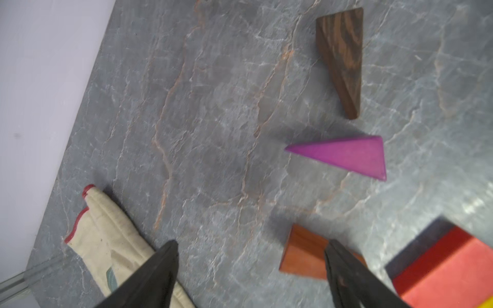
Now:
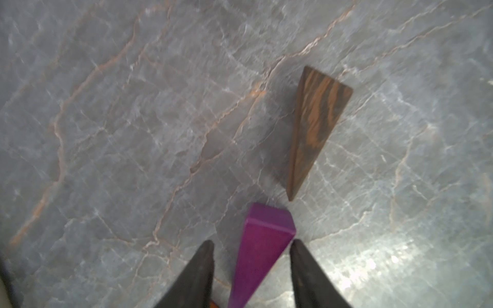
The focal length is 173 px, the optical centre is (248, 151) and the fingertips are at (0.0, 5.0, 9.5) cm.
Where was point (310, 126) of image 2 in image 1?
[343, 55]
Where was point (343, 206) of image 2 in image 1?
[391, 114]
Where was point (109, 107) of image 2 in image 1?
[185, 115]
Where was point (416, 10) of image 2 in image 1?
out of view
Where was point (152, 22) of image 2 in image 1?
[194, 41]
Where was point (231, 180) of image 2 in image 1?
[287, 130]
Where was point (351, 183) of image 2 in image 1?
[392, 92]
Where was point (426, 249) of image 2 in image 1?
[489, 121]
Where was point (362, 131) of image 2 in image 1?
[389, 43]
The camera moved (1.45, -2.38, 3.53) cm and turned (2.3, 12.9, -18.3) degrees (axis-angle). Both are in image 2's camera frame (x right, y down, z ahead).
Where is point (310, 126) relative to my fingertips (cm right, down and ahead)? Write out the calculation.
In image 1: (343, 55)
Lens distortion: small, but non-square pixels can throw off triangulation
Estimated depth ≈ 8.7 cm
Right of the camera = (x − centre x) × depth ÷ focal length = (310 − 248) × 8.7 ÷ 173 = 3.1 cm
Down from the camera = (y − centre y) × depth ÷ focal length = (126 − 151) × 8.7 ÷ 173 = -1.3 cm
From the fingertips = (right, down, depth) − fingertips = (3.1, -1.3, 8.7) − (0.0, 5.0, 9.5) = (3.1, -6.3, -0.8) cm
If I closed now, would that point be between the fingertips? no
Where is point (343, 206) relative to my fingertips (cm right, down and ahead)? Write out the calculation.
In image 1: (391, 114)
Lens distortion: small, but non-square pixels can throw off triangulation
Estimated depth ≈ 10.9 cm
Right of the camera ≈ 6.0 cm
Down from the camera ≈ 3.2 cm
From the fingertips = (right, down, depth) − fingertips = (6.0, 3.2, 10.9) − (0.0, 5.0, 9.5) = (6.0, -1.8, 1.4) cm
If I closed now, would that point be between the fingertips? no
